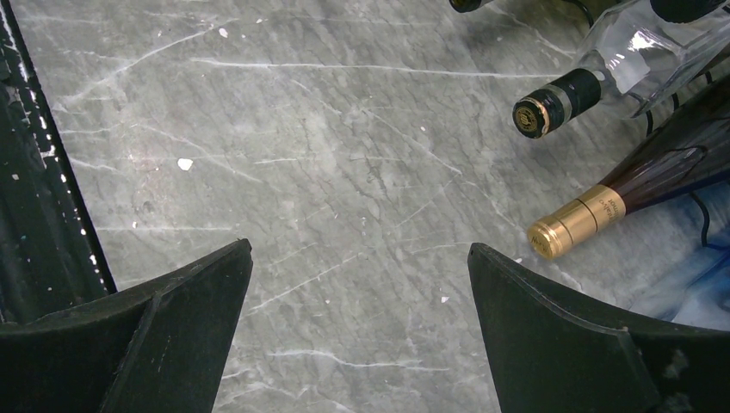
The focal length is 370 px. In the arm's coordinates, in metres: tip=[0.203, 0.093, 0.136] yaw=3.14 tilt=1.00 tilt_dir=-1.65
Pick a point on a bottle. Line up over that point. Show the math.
Bottle: at (655, 39)
Spot straight below the gripper: (342, 251)
Offset right in the image: about 0.202 m
Offset up in the image: about 0.140 m
Image right, in the arm's axes = (cos(yaw), sin(yaw)) = (cos(3.14), sin(3.14)) = (-1.000, 0.002)
Image up, in the arm's axes = (-sin(yaw), cos(yaw)) = (-0.002, -1.000)
Move = offset right * image right + offset up * image up = 0.202 * (-1.000, 0.002) + 0.140 * (-0.002, -1.000) = (-0.202, -0.140) m
Goal = tip + move = (0.203, 0.093) + (-0.202, -0.140) = (0.001, -0.047) m
Distance to move = sqrt((-0.202)^2 + (-0.140)^2) = 0.246 m
Lined up before the move (within 0.02 m)? 0.246 >= 0.02, so no
